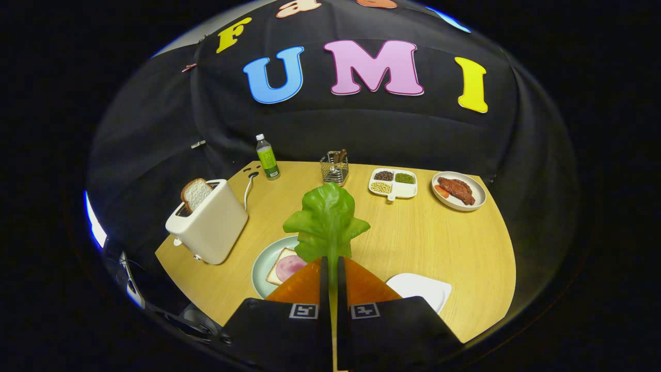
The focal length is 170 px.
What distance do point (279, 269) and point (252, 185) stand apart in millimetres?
490

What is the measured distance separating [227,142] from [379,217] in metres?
0.942

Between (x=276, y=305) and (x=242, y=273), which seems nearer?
(x=276, y=305)

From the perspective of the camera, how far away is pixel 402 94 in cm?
49.7

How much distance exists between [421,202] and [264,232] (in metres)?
0.471

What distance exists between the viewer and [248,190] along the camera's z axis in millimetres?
637

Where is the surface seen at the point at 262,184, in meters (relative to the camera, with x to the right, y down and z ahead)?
(-0.303, -0.041, 0.662)

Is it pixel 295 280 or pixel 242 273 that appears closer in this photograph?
pixel 295 280

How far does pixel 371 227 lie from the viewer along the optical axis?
422 millimetres

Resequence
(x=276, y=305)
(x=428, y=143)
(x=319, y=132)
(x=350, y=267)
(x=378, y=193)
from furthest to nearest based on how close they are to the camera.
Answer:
(x=319, y=132) → (x=428, y=143) → (x=378, y=193) → (x=350, y=267) → (x=276, y=305)

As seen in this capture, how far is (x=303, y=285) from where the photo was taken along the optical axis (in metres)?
0.093

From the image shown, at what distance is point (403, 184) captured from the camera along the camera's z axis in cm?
51.8

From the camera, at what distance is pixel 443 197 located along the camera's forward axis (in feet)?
1.372

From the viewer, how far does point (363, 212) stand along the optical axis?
47.0 centimetres

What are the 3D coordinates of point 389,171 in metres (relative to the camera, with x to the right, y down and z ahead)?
(0.200, -0.089, 0.600)

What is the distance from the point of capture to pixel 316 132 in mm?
695

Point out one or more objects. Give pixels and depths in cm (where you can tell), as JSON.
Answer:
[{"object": "white toaster", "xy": [209, 222], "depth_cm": 31.8}, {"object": "wire basket", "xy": [335, 168]}, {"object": "green bottle", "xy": [268, 158], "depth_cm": 62.1}, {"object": "green lettuce leaf", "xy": [327, 222], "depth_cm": 15.8}, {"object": "white tray", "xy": [421, 289], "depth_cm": 24.6}, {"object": "pale green plate", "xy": [262, 266], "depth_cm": 31.9}]

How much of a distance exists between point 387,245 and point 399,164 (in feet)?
1.531
